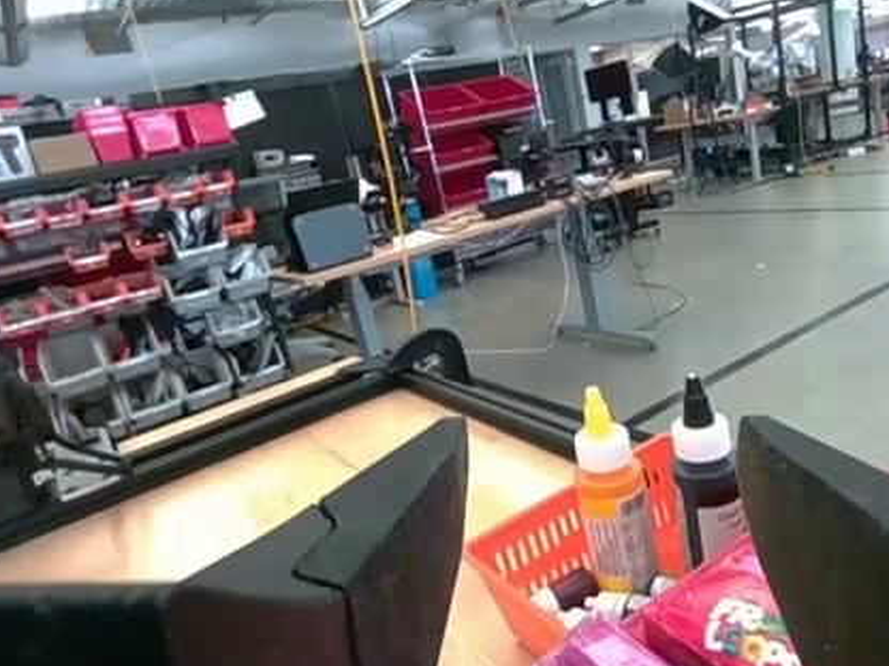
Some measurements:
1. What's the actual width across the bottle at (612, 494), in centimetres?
3.3
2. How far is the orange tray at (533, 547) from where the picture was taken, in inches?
14.4
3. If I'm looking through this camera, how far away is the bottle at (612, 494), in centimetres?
33.9
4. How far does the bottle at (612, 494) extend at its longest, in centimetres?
10.7
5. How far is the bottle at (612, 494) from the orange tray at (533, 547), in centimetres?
5.9
